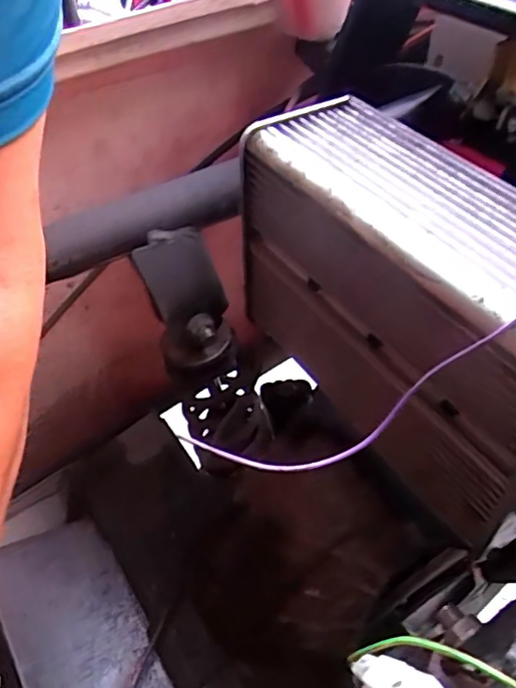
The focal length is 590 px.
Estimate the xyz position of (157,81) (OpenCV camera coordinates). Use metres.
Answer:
(-0.055, -0.144, 0.342)

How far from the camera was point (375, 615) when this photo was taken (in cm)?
29.1

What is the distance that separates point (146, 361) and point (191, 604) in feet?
0.626

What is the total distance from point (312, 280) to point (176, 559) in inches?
8.49

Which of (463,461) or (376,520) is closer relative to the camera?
(463,461)

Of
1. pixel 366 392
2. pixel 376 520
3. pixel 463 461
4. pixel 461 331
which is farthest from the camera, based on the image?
pixel 376 520

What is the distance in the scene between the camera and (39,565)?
1.278 feet

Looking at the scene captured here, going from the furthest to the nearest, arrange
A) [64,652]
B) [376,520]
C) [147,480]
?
[147,480]
[64,652]
[376,520]

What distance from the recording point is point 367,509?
0.312 m

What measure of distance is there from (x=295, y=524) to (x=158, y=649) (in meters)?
0.125

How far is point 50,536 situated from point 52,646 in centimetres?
8.7

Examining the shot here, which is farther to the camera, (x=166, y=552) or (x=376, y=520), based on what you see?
(x=166, y=552)

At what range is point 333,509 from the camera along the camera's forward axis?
31.7 cm

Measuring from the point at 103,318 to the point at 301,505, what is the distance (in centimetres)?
20.6

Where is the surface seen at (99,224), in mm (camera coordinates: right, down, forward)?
(-91, -67, 348)

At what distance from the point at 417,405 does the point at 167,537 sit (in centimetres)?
23.1

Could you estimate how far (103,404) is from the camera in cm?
51.4

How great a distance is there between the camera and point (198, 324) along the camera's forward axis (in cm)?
34.2

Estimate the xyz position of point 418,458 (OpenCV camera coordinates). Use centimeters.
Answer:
(6.3, 4.5, 22.8)

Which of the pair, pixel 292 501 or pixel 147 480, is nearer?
pixel 292 501

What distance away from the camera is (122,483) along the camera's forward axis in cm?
42.7

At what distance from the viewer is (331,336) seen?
0.254m

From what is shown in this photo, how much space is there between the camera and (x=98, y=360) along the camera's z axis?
460 millimetres
